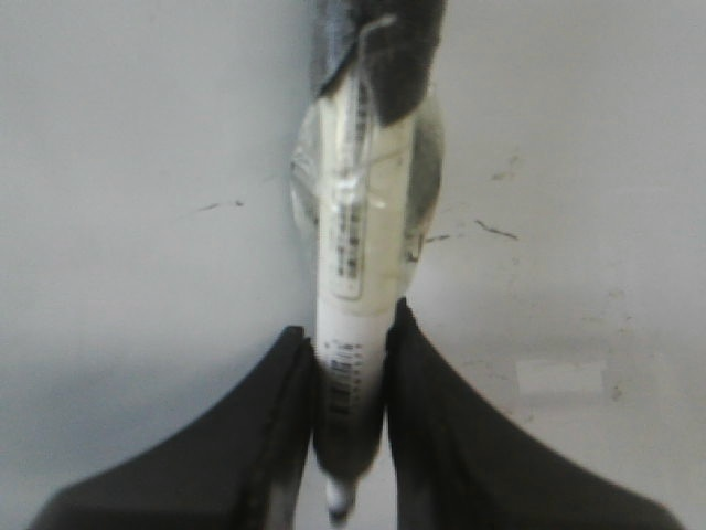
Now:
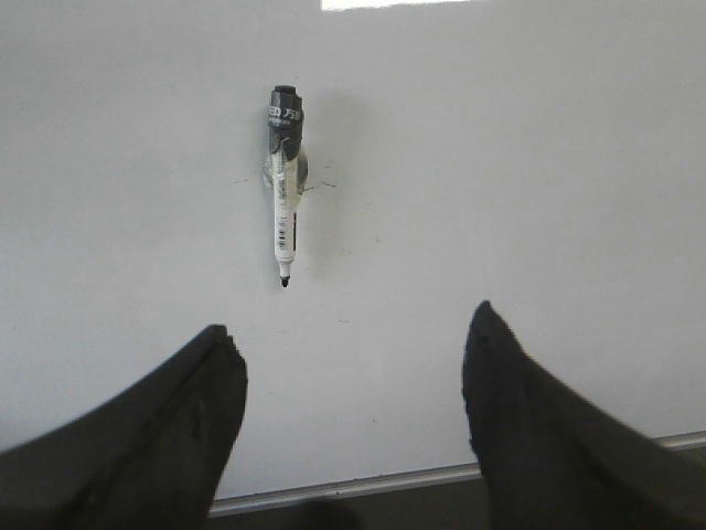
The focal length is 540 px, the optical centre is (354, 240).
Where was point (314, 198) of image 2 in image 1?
[448, 268]
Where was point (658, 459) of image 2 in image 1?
on the gripper
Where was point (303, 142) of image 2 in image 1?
[440, 101]
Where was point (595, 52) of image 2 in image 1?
out of view
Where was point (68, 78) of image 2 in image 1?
out of view
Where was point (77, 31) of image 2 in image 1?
out of view
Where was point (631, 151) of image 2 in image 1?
out of view
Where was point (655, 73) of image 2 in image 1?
out of view
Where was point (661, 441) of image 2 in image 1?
out of view
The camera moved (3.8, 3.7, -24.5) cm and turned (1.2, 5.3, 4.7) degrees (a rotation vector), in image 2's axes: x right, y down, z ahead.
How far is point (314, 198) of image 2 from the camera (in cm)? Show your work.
In image 1: (448, 268)
Lens distortion: small
With the camera's turn undone = (448, 268) rotated by (-1.2, -5.3, -4.7) degrees = (400, 273)
Parallax in x = 400 - 314 = 86 px
Pixels from centre = 400 - 354 = 46 px
Depth = (focal length × move right - pixels from centre × move ahead) / parallax = (540 × 3.8 - 46 × (-24.5)) / 86 = (2052 - (-1127)) / 86 = 3179 / 86 = 37.0 cm
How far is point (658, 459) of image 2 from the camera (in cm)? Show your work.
In image 1: it moves with the camera, so can't triangulate
Depth ≈ 7.0 cm
